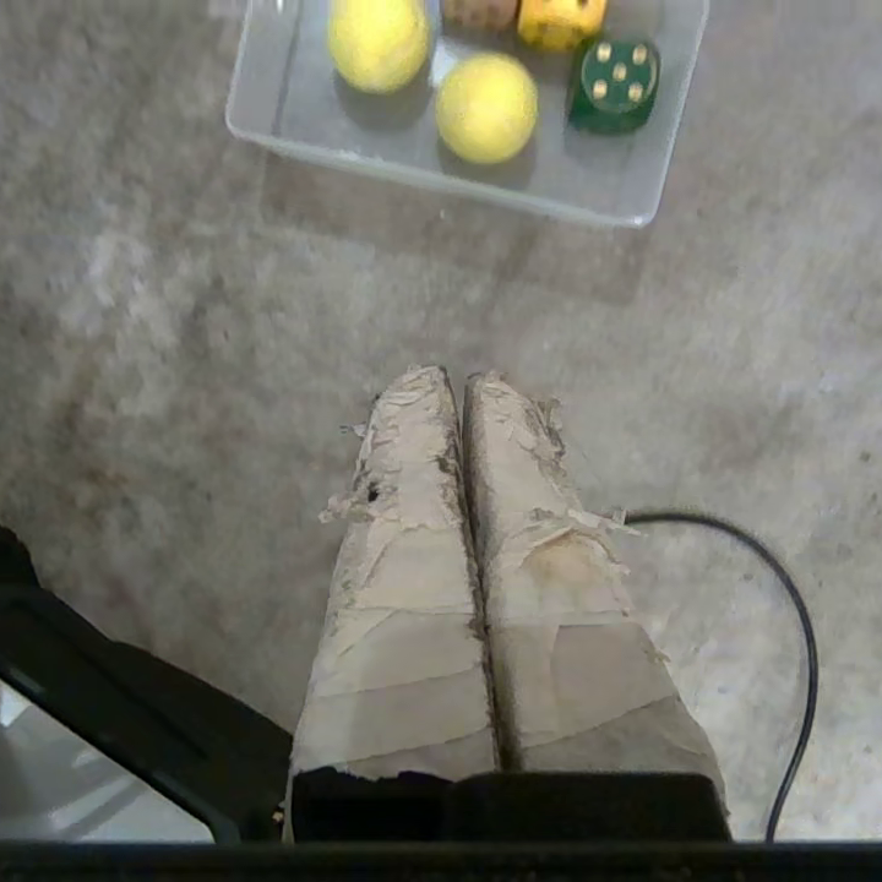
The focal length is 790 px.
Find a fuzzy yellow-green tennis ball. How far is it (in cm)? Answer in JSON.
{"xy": [486, 102], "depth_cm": 47.6}
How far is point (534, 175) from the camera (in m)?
0.54
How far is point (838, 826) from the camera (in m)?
0.59
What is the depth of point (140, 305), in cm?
56.4
